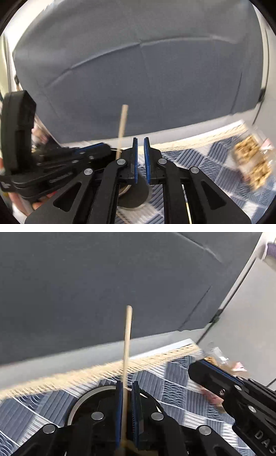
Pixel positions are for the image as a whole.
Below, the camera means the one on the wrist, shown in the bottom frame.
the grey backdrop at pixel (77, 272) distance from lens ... 22.0 centimeters
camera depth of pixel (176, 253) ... 30.7 centimeters
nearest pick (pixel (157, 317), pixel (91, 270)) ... Pixel (91, 270)
